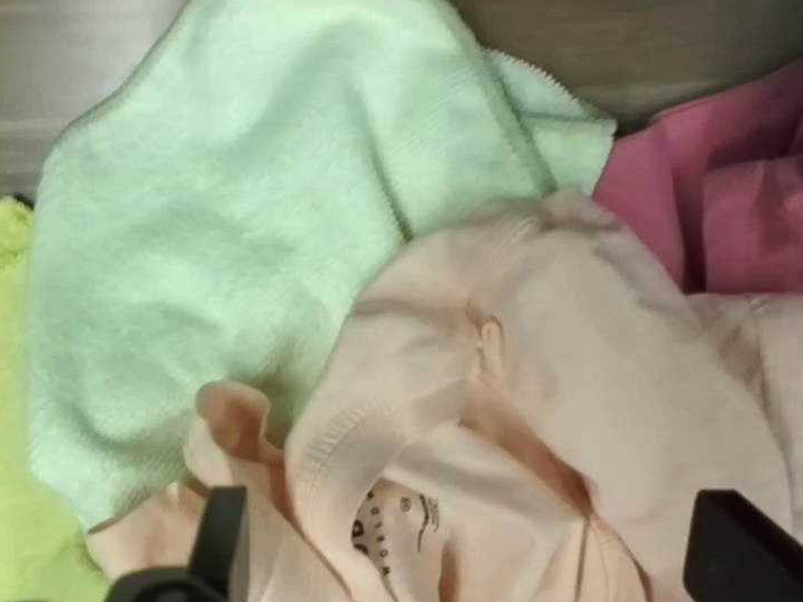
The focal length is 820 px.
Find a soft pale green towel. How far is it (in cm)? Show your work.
Position in the image: (319, 125)
Endpoints: (30, 376), (469, 33)
Size in the image = sqrt((469 - 30)^2 + (376 - 33)^2) = 557 px
Real size: about 18.9 cm
Distance = focal length * real size / size in the image = 820 * 18.9 / 557 = 27.8 cm
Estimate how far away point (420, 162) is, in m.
0.280
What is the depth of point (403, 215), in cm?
28.5
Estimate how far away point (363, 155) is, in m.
0.281
